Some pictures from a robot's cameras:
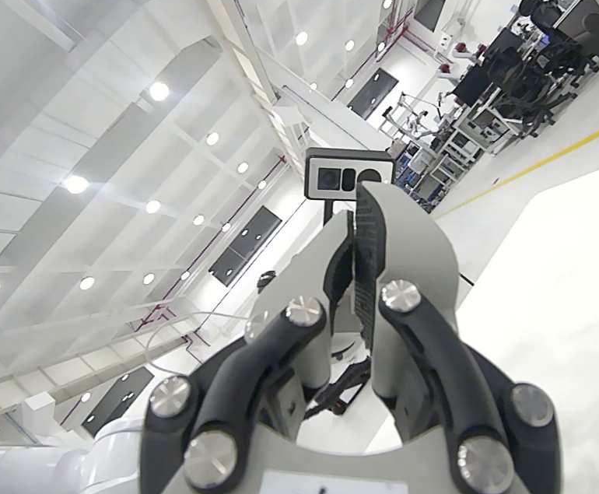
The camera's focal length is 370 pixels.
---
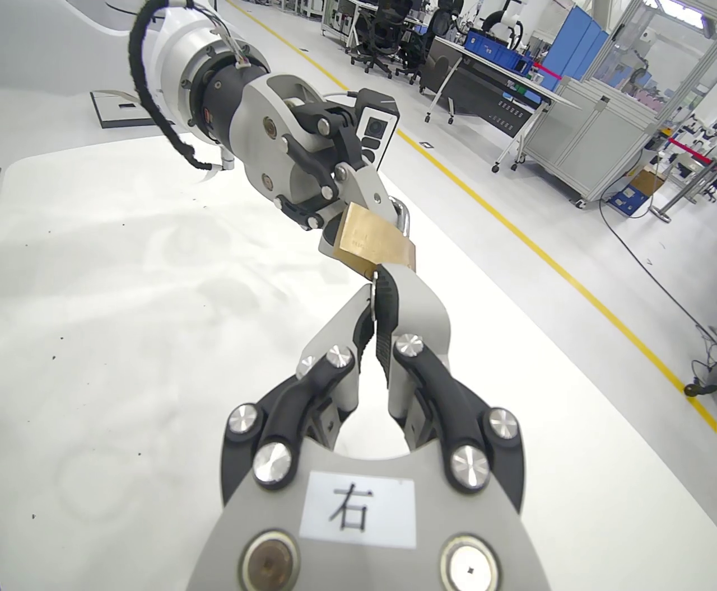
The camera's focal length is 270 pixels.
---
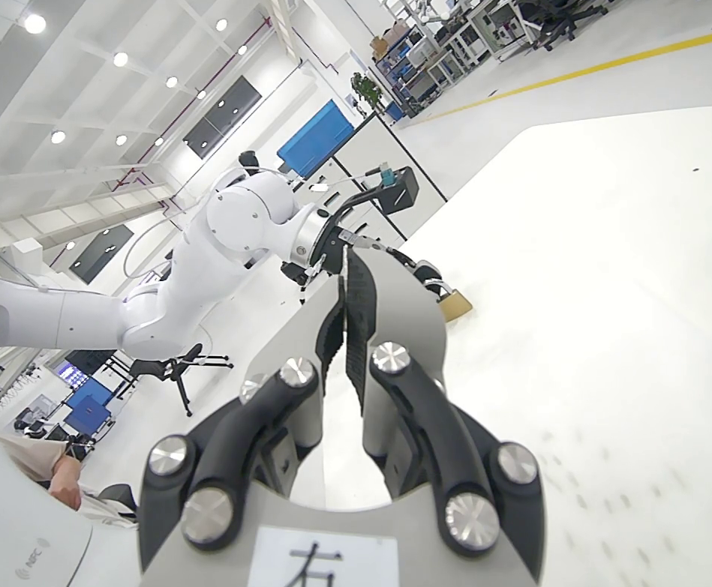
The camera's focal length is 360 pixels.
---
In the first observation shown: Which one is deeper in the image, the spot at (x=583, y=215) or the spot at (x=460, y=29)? the spot at (x=460, y=29)
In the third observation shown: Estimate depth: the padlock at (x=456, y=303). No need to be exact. 449mm
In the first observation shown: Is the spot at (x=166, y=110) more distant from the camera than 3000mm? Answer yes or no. yes
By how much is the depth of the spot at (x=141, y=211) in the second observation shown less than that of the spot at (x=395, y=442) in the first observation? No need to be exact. 195mm
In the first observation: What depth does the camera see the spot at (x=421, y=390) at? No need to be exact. 79mm
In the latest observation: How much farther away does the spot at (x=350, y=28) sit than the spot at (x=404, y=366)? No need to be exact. 4458mm
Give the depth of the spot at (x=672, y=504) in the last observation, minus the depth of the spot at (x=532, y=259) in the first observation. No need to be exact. -307mm
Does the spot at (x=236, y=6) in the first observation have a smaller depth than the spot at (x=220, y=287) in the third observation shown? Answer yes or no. no
